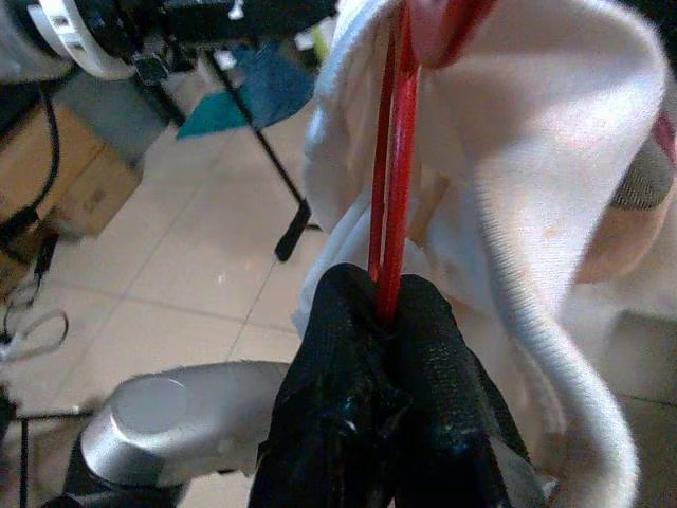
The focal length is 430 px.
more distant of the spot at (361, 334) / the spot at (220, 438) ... spot at (220, 438)
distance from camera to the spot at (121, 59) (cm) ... 23
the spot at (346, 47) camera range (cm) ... 9
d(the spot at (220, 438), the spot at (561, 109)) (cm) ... 33
